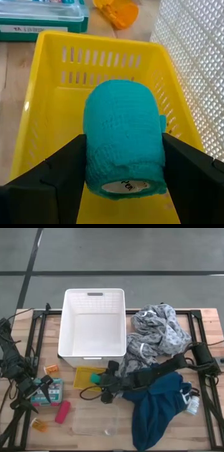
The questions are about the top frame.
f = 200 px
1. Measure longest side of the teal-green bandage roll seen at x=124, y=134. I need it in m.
Approx. 0.062 meters
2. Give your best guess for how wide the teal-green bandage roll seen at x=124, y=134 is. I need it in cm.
Approx. 3.6 centimeters
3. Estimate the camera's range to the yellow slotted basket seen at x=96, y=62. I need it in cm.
Approx. 19.2 centimeters
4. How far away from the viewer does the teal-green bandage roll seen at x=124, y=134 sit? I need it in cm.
Approx. 9.2 centimeters
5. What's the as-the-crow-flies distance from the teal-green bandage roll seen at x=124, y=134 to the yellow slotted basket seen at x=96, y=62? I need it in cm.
Approx. 11.7 centimeters
